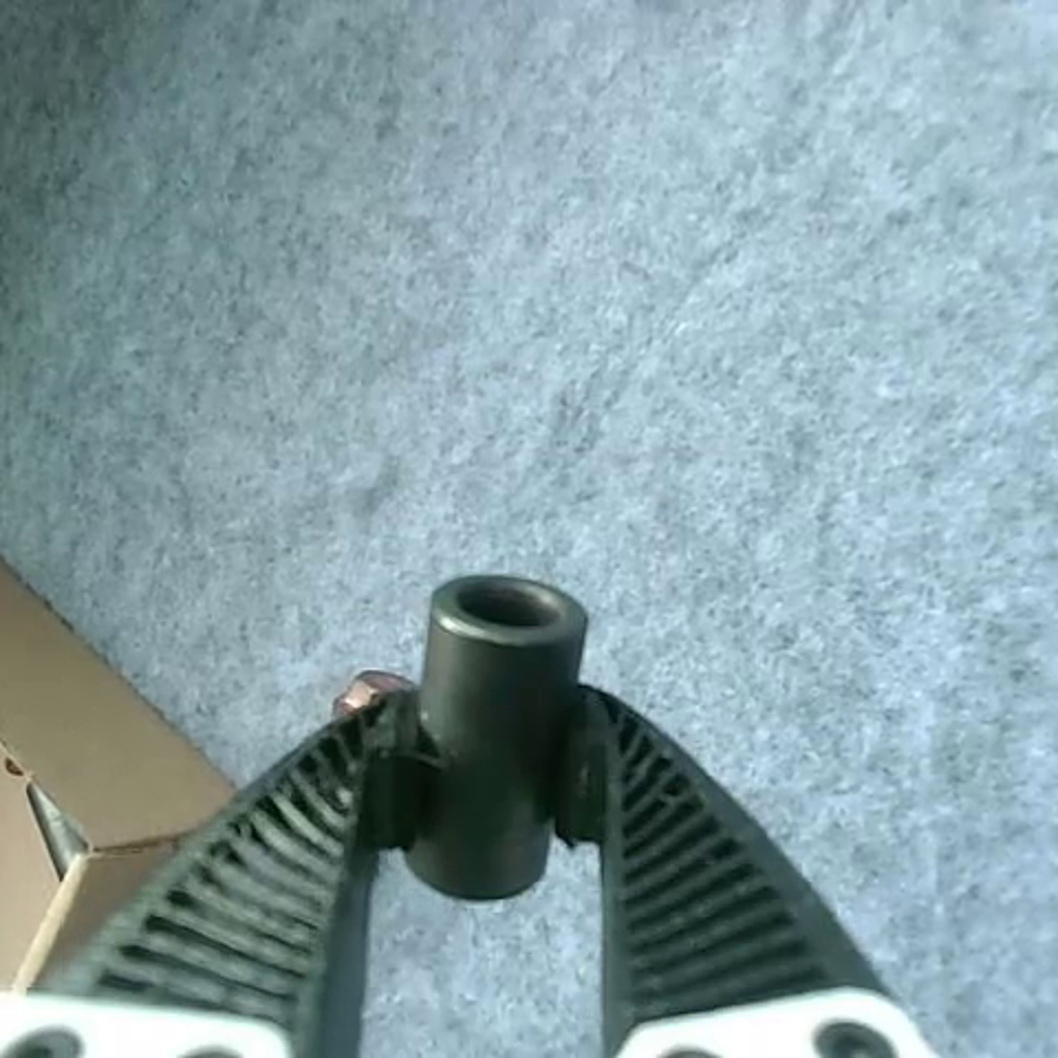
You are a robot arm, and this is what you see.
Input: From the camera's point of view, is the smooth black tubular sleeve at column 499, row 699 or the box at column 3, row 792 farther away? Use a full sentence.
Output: Between the smooth black tubular sleeve at column 499, row 699 and the box at column 3, row 792, the one that lies farther from the camera is the box.
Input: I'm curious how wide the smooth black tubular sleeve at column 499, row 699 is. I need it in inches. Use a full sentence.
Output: The span of the smooth black tubular sleeve at column 499, row 699 from edge to edge is 0.6 inches.
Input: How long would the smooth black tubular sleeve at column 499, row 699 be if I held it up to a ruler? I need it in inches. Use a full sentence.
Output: Based on the photo, the length of the smooth black tubular sleeve at column 499, row 699 is estimated at 1.5 inches.
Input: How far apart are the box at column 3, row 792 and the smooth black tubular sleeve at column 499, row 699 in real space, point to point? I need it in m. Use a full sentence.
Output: The distance separating the box at column 3, row 792 and the smooth black tubular sleeve at column 499, row 699 is roughly 0.244 meters.
